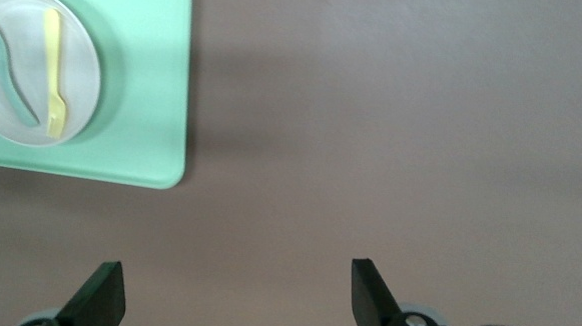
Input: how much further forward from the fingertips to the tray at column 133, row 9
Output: 31.4 centimetres
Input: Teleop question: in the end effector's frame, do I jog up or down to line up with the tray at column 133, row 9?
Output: up
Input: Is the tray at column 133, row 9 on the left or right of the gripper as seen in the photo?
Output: left
